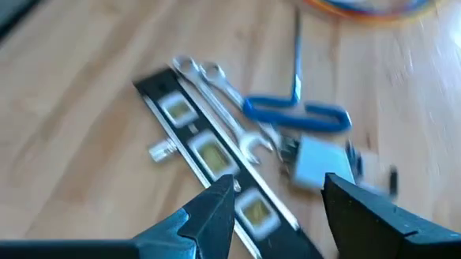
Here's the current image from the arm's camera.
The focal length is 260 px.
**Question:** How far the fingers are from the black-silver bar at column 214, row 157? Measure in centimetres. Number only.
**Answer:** 11.1

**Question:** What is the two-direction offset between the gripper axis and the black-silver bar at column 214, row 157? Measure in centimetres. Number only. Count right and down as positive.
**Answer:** -4.6, 3.0

